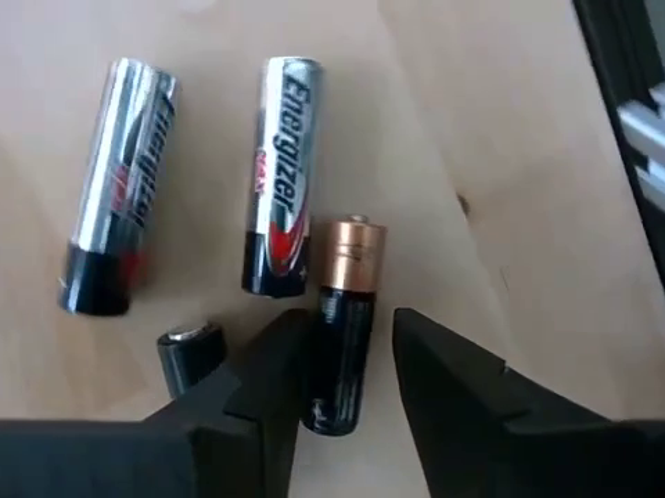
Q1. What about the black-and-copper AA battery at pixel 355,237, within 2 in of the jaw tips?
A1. Yes

